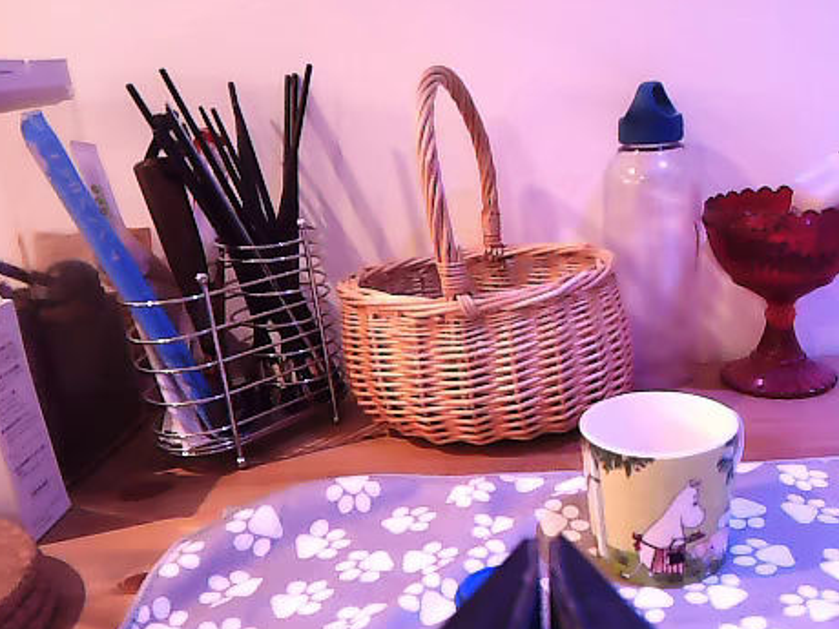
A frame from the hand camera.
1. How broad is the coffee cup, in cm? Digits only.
7.0
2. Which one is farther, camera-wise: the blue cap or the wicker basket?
blue cap
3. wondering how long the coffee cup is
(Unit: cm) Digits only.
10.3
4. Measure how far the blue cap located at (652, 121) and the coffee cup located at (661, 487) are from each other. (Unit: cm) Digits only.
35.8
